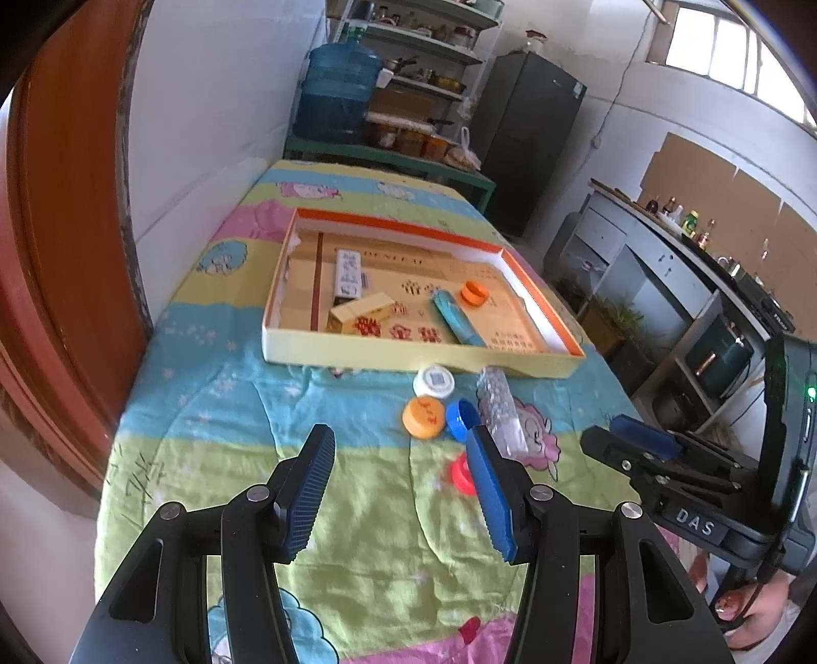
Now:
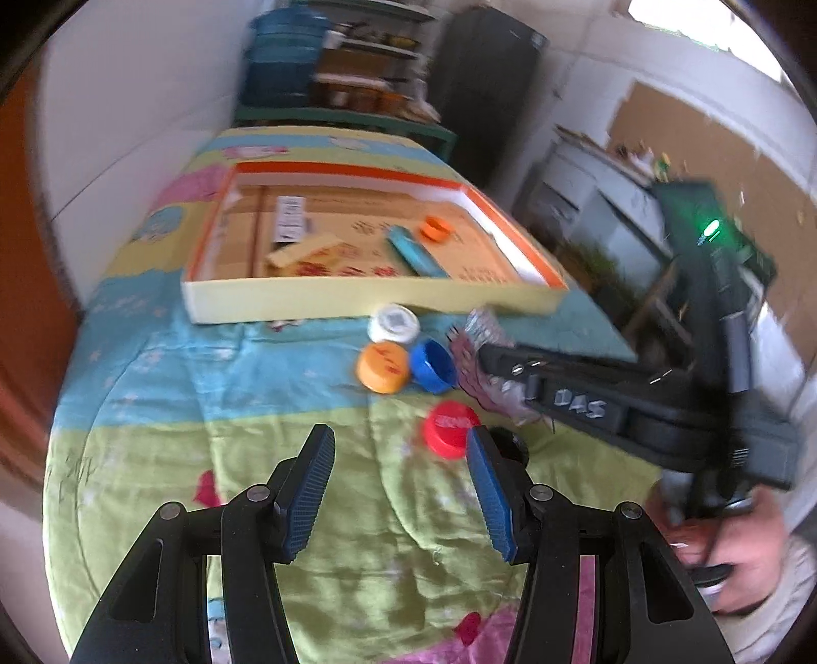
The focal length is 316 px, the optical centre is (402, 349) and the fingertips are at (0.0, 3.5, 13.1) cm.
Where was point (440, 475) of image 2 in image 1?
[461, 507]
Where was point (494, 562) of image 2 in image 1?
[495, 579]
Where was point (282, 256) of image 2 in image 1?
[343, 311]
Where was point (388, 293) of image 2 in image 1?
[431, 354]
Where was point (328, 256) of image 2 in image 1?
[381, 313]
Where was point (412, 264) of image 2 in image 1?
[452, 327]
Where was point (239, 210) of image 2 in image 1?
[299, 256]
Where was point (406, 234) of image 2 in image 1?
[448, 298]
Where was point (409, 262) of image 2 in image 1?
[449, 325]
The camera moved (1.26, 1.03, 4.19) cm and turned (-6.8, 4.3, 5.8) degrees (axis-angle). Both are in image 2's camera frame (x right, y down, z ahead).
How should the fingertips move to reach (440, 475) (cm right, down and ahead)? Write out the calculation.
Same point in image 1: (461, 507)
Lens distortion: too large to triangulate
Depth by eye ~ 14.8 cm
Right of the camera ~ 1.9 cm
Down from the camera ~ 6.3 cm
Offset = (right, down, depth) - fingertips = (1.9, 6.3, 14.8) - (0.0, 3.5, 13.1) = (1.9, 2.8, 1.7) cm
Is that point where the fingertips would close? no
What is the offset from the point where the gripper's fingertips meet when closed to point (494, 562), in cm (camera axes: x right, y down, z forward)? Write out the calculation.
Same point in image 1: (495, 579)
Lens distortion: too large to triangulate
Depth by eye ~ 12.2 cm
Right of the camera ~ 4.4 cm
Down from the camera ~ 10.2 cm
Offset = (right, down, depth) - fingertips = (4.4, 10.2, 12.2) - (0.0, 3.5, 13.1) = (4.4, 6.7, -0.9) cm
Is that point where the fingertips would close? no
